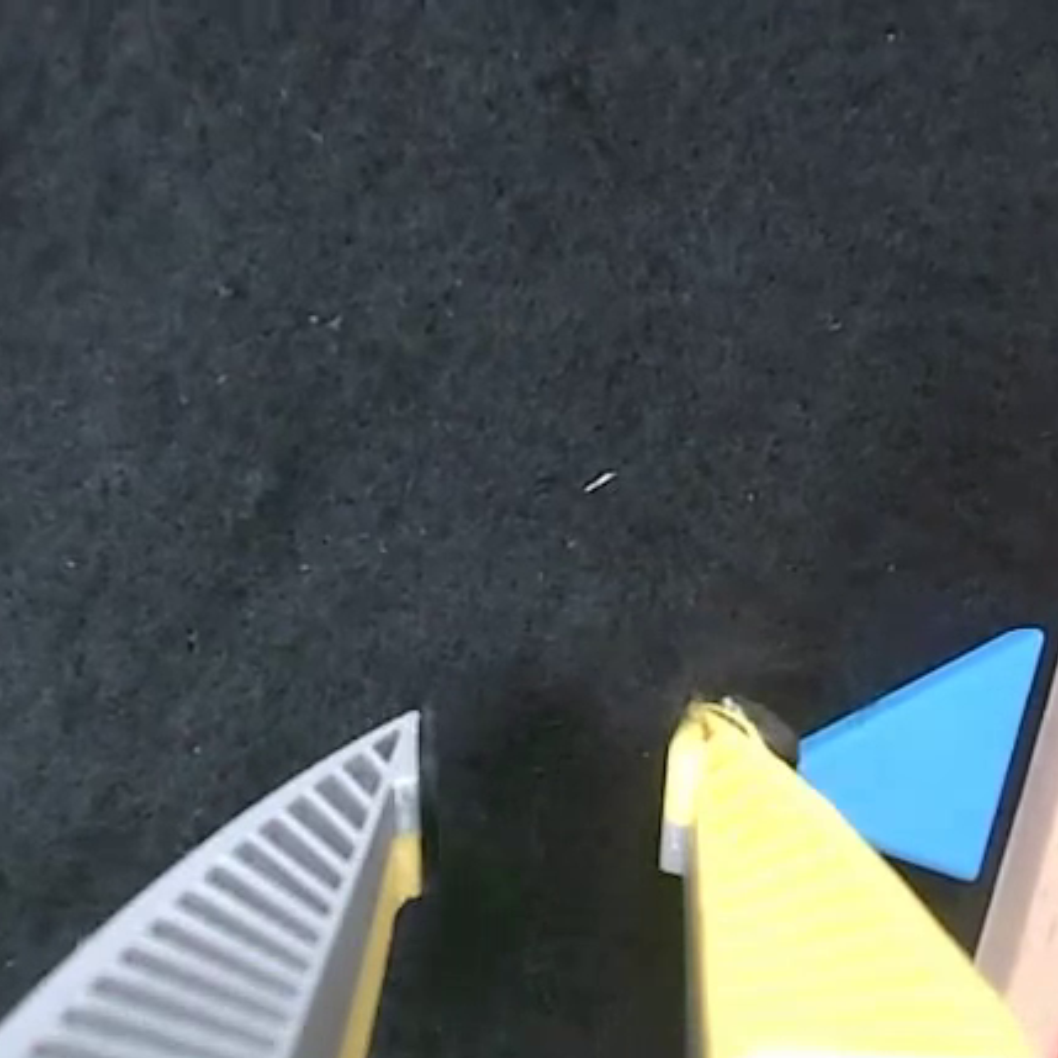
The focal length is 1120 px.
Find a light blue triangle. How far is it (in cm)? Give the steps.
Position in the image: (933, 753)
Edges: (848, 713), (1012, 759)
Size in pixels = sqrt((1012 - 848)**2 + (759 - 713)**2) = 170 px
Real size ~ 2.1 cm
Distance from the camera = focal length * real size / size in pixels = 1120 * 2.1 / 170 = 13.8 cm
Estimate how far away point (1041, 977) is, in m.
0.14
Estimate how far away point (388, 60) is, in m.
0.15
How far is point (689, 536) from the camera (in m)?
0.15
